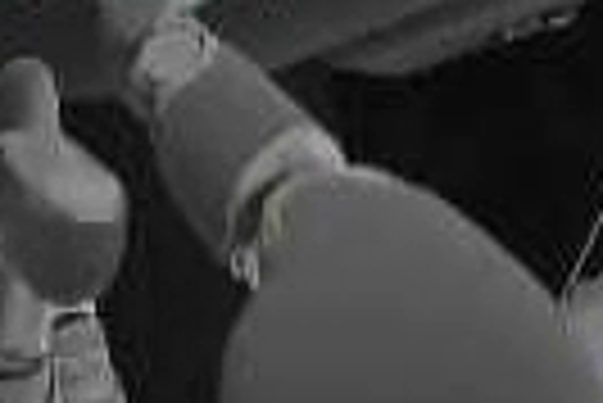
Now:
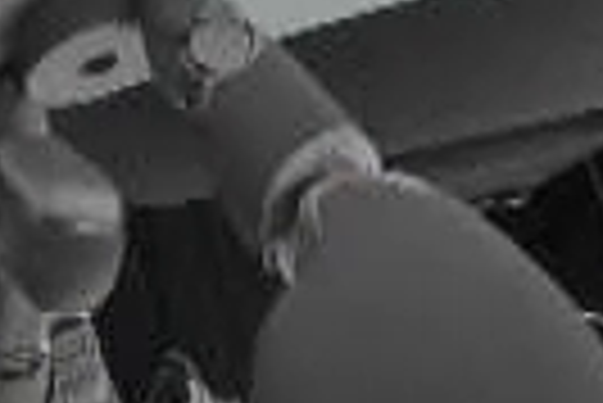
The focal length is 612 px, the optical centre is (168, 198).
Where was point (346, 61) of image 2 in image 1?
out of view
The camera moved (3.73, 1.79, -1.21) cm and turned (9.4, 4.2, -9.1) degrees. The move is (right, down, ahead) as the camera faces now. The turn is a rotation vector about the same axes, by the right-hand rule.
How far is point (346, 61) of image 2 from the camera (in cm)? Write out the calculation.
In image 1: out of view, so can't triangulate
Estimated depth ~ 34.5 cm
